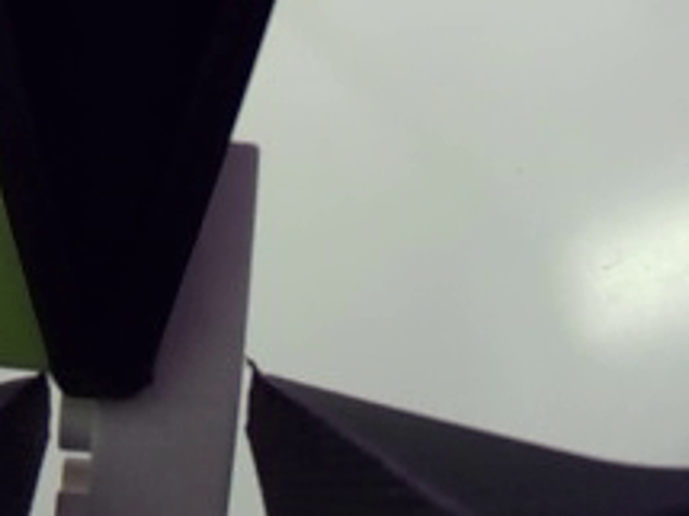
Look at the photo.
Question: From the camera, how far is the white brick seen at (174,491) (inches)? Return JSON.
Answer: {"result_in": 3.5}

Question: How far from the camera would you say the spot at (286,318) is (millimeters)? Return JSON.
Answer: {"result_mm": 477}

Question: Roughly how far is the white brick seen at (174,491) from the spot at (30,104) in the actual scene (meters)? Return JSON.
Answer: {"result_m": 0.052}

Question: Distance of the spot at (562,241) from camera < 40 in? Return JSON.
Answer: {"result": true}

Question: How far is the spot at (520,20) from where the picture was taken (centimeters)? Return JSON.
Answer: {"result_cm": 47.8}

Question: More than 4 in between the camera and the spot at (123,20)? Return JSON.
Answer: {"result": false}

